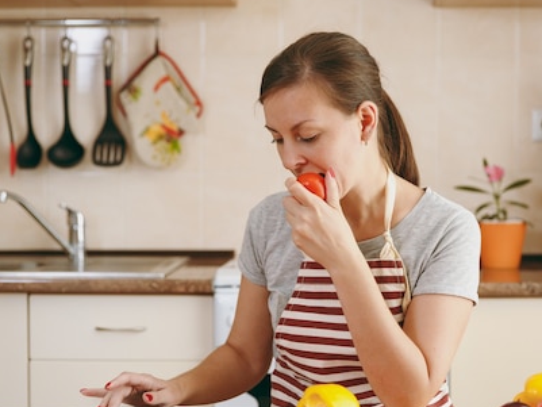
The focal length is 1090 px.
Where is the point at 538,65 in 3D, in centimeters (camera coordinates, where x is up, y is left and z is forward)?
(41, -80, 323)

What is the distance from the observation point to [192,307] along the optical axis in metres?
2.71

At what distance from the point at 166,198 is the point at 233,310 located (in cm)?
74

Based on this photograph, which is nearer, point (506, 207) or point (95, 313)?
point (95, 313)

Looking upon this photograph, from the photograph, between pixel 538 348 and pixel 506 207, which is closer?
pixel 538 348

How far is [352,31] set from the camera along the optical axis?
3.24m

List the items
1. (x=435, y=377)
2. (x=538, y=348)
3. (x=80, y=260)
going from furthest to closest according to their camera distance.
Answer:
(x=80, y=260), (x=538, y=348), (x=435, y=377)

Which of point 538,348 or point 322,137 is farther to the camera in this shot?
point 538,348

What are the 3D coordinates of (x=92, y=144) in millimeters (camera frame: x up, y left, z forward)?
(179, 537, 3296)

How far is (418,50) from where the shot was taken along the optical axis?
3242 mm

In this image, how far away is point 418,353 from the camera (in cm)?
150

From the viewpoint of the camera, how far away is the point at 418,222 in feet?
5.76

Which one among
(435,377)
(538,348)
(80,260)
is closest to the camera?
(435,377)

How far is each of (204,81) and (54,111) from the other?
464 mm

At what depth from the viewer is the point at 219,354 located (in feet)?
5.86

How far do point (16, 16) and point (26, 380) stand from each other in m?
1.17

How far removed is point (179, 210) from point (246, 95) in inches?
15.9

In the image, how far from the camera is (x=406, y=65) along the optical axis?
3248mm

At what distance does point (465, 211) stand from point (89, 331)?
1.26 metres

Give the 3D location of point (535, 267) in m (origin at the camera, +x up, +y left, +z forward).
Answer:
(-0.18, -0.75, 3.05)

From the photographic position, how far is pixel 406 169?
1.88m

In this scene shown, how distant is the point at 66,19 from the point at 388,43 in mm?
964

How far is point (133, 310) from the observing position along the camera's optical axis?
2.71 metres
